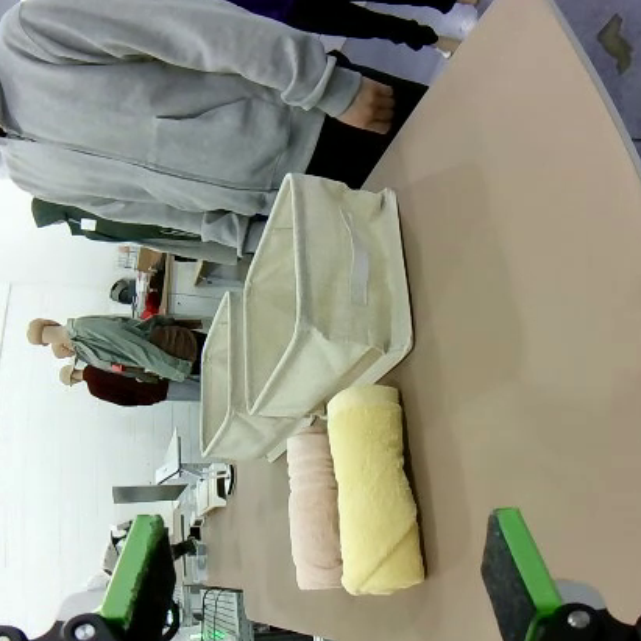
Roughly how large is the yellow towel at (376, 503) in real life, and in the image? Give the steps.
Physical size ~ 20.9 cm
Endpoints: (366, 387), (384, 592)
Size in the image = sqrt((384 - 366)**2 + (592 - 387)**2) = 206 px
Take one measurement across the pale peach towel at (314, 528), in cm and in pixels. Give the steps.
Physical size ~ 20.8 cm
Endpoints: (307, 428), (319, 588)
Size in the image = sqrt((319 - 307)**2 + (588 - 428)**2) = 160 px
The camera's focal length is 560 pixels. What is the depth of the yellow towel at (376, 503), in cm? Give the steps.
Distance = focal length * physical size / size in the image = 560 * 20.9 / 206 = 56.8 cm
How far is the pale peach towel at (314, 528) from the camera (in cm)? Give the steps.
Distance = focal length * physical size / size in the image = 560 * 20.8 / 160 = 72.8 cm
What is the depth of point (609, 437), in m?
0.343
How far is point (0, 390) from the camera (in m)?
4.626
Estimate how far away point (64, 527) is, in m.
4.351
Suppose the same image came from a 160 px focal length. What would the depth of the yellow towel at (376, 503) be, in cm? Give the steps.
Distance = focal length * physical size / size in the image = 160 * 20.9 / 206 = 16.2 cm
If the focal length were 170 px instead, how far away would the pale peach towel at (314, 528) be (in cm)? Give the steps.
Distance = focal length * physical size / size in the image = 170 * 20.8 / 160 = 22.1 cm
